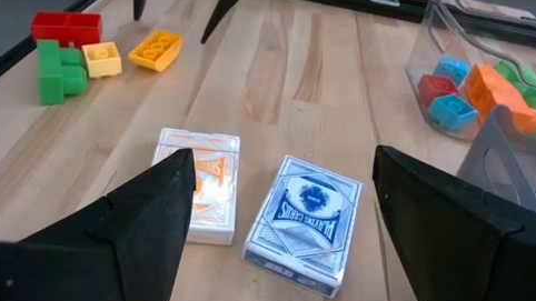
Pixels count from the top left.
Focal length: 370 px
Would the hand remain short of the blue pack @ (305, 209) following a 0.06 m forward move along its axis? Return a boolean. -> true
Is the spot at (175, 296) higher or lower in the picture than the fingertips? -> In the picture, the spot at (175, 296) appears lower than the fingertips.
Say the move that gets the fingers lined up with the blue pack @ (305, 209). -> The gripper is lined up with the blue pack @ (305, 209) once it moves 0.023 m right and 0.106 m down.
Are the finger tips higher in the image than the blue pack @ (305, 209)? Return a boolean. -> True.
